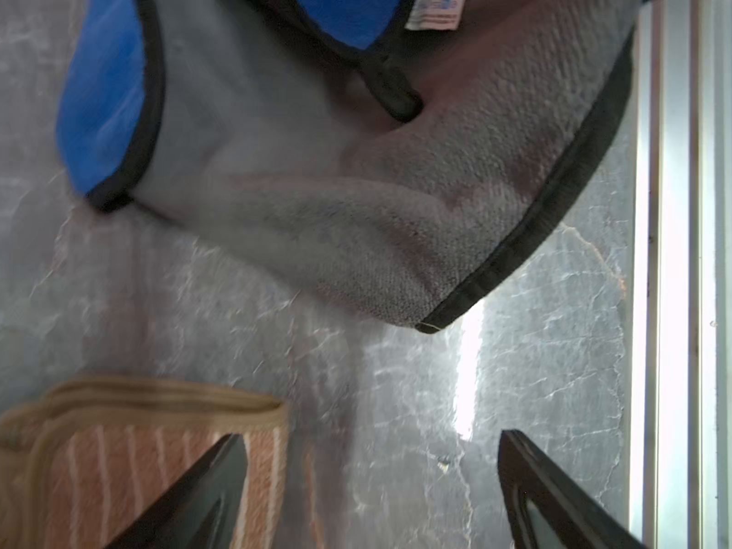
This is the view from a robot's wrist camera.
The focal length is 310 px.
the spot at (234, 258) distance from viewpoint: 7 inches
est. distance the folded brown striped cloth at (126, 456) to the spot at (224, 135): 6 inches
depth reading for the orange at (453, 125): No orange in this image
